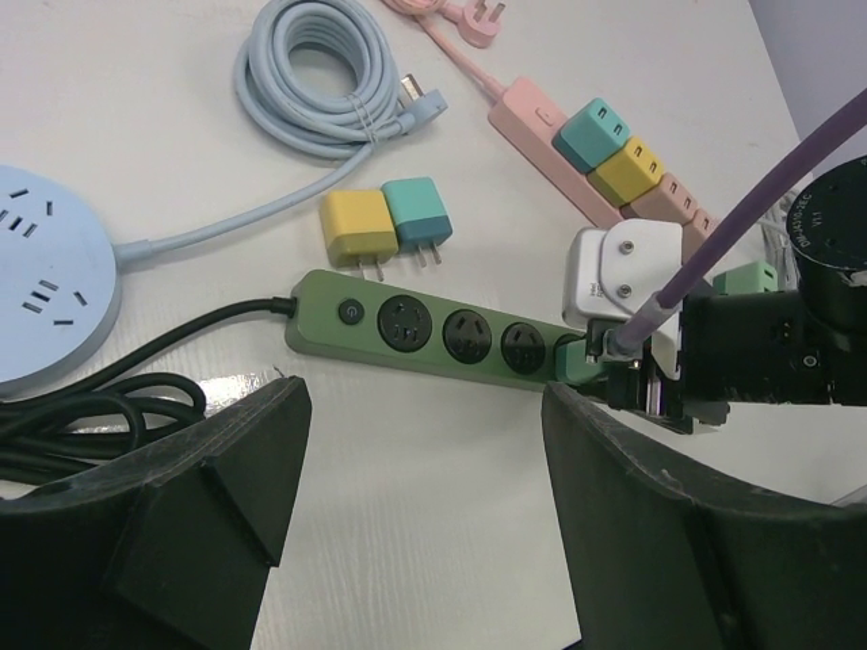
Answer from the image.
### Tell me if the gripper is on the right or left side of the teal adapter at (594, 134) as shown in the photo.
Left

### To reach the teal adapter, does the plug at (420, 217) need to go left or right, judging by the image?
Right

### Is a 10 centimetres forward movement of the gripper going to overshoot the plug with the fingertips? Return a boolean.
False

